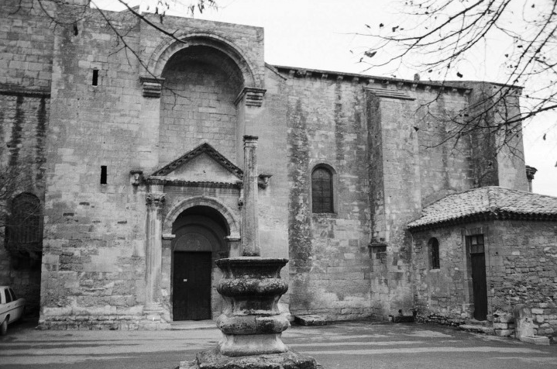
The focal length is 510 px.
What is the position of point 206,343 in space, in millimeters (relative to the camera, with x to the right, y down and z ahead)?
(-1754, 3858, 12367)

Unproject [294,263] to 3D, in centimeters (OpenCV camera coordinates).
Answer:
(58, 279, 1804)

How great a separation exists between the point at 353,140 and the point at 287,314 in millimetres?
7369

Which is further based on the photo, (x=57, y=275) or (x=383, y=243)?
(x=383, y=243)

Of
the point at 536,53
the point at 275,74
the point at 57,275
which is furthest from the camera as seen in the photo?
the point at 275,74

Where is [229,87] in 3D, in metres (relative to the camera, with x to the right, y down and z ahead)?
(-1.76, -3.47, 18.28)

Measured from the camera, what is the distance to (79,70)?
15820 millimetres

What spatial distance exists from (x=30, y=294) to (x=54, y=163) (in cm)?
476

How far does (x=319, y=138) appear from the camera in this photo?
19.2 meters

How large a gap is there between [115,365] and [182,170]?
772 centimetres

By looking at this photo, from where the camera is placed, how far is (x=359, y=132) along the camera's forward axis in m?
19.8

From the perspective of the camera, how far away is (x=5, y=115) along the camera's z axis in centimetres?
1711

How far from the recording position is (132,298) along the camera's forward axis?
1506 cm

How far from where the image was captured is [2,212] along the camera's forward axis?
15.6 m

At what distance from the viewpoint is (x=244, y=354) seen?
7.22m

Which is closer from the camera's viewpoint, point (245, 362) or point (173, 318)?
point (245, 362)

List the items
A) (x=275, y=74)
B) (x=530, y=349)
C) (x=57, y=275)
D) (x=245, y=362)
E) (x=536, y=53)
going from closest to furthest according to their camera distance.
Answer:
(x=536, y=53) → (x=245, y=362) → (x=530, y=349) → (x=57, y=275) → (x=275, y=74)

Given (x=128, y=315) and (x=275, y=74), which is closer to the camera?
(x=128, y=315)

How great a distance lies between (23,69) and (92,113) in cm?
433

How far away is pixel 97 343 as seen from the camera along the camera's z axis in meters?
12.3

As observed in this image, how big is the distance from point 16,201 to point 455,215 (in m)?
14.3

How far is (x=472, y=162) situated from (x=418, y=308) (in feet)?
24.0

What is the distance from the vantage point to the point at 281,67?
1892 cm
